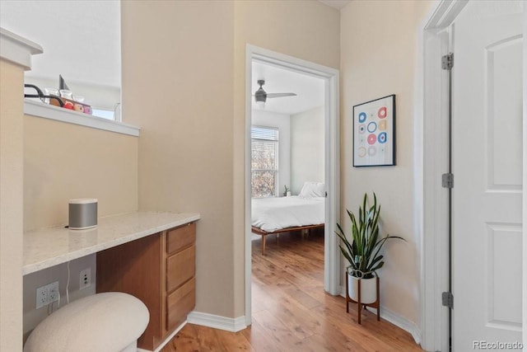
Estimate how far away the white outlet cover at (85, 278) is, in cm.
168.1
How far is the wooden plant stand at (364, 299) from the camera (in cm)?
198.9
